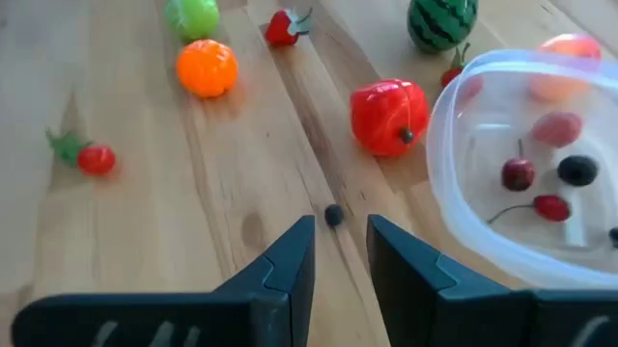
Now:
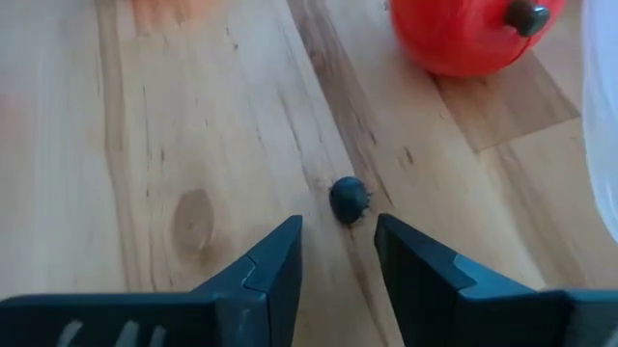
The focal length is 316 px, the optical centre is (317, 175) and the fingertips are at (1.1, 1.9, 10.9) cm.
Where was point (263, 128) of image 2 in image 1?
[287, 180]
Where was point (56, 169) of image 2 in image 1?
[168, 202]
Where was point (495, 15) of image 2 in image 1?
[395, 133]
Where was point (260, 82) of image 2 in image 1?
[283, 156]
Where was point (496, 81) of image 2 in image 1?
[404, 157]
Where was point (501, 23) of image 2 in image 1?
[398, 136]
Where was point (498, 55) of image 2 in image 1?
[400, 148]
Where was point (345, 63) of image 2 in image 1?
[329, 147]
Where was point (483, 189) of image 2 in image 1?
[398, 211]
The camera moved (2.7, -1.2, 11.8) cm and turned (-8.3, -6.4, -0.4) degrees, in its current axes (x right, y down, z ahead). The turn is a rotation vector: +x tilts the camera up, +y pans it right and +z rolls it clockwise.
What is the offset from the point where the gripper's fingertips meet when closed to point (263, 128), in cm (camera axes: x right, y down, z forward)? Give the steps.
Same point in image 1: (287, 180)
Lens distortion: small
Corrected for the turn = (287, 180) rotated by (8.3, 6.4, 0.4) degrees = (322, 134)
Parallax in x = 322 - 263 = 59 px
Pixels from centre = 322 - 317 = 5 px
Depth = (focal length * move right - pixels from centre * move ahead) / parallax = (316 * 2.7 - 5 * 11.8) / 59 = (853.2 - 59) / 59 = 794.2 / 59 = 13.5 cm
Right of the camera = (x - centre x) * depth / focal length = (263 - 317) * 13.5 / 316 = -2.3 cm
Down from the camera = (y - centre y) * depth / focal length = (128 - 175) * 13.5 / 316 = -2.0 cm
Offset = (right, down, depth) - fingertips = (-2.3, -2.0, 13.5) - (1.1, 1.9, 10.9) = (-3.4, -3.9, 2.6) cm
Between the fingers? no
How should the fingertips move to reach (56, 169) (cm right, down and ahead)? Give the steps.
Same point in image 1: (168, 202)
Lens distortion: small
Corrected for the turn = (168, 202) rotated by (8.3, 6.4, 0.4) degrees = (209, 155)
Parallax in x = 209 - 56 = 153 px
Pixels from centre = 209 - 317 = -108 px
Depth = (focal length * move right - pixels from centre * move ahead) / parallax = (316 * 2.7 - (-108) * 11.8) / 153 = (853.2 - (-1274.4)) / 153 = 2127.6 / 153 = 13.9 cm
Right of the camera = (x - centre x) * depth / focal length = (56 - 317) * 13.9 / 316 = -11.5 cm
Down from the camera = (y - centre y) * depth / focal length = (169 - 175) * 13.9 / 316 = -0.3 cm
Offset = (right, down, depth) - fingertips = (-11.5, -0.3, 13.9) - (1.1, 1.9, 10.9) = (-12.6, -2.2, 3.0) cm
Between the fingers? no
